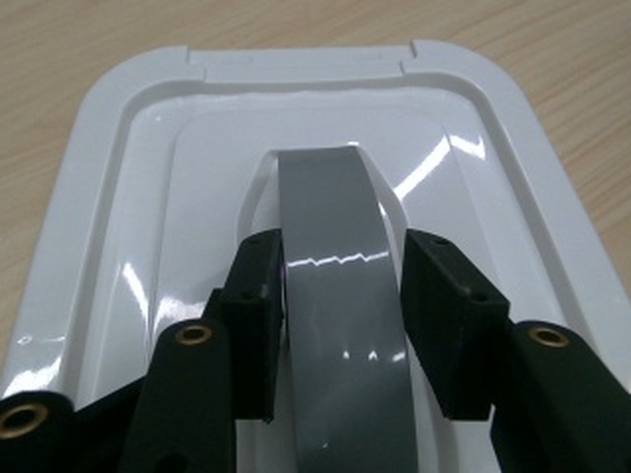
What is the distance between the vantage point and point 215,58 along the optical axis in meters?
0.18

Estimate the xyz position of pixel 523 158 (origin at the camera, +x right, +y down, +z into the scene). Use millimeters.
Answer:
(74, -28, 154)

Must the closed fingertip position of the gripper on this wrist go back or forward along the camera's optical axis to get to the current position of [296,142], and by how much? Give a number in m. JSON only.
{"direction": "forward", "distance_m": 0.049}

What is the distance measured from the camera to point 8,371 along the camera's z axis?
0.11m

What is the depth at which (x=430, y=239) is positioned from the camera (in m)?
0.09

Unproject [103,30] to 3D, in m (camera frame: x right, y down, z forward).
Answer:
(-0.098, -0.096, 0.194)

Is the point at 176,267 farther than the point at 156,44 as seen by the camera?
No

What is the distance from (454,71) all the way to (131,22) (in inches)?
5.86

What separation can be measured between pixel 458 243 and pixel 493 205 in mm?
21

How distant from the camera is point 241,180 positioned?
0.502 feet

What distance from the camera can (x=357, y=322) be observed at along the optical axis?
0.08m

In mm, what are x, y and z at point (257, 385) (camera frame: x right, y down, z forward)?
(-10, 26, 74)

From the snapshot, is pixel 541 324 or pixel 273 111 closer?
pixel 541 324

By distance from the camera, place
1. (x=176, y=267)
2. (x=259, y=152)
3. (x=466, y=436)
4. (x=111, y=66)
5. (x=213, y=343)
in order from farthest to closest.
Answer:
(x=111, y=66)
(x=259, y=152)
(x=176, y=267)
(x=466, y=436)
(x=213, y=343)

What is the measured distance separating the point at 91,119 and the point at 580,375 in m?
0.17

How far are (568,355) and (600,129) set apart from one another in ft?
0.49

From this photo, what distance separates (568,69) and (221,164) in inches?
6.28

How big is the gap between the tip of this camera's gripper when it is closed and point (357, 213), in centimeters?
2.0

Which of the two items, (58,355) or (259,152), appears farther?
(259,152)

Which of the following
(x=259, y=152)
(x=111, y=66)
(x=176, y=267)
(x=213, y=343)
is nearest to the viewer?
(x=213, y=343)

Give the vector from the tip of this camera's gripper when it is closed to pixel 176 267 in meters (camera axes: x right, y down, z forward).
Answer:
(-0.052, 0.003, 0.023)

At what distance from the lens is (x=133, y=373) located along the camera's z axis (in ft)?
0.39

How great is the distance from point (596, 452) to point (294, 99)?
152 mm

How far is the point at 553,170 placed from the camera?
153 millimetres

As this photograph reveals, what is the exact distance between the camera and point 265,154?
0.521ft

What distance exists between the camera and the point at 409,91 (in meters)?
0.17

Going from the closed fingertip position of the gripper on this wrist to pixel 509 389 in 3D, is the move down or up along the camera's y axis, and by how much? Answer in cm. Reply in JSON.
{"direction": "down", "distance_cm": 1.7}
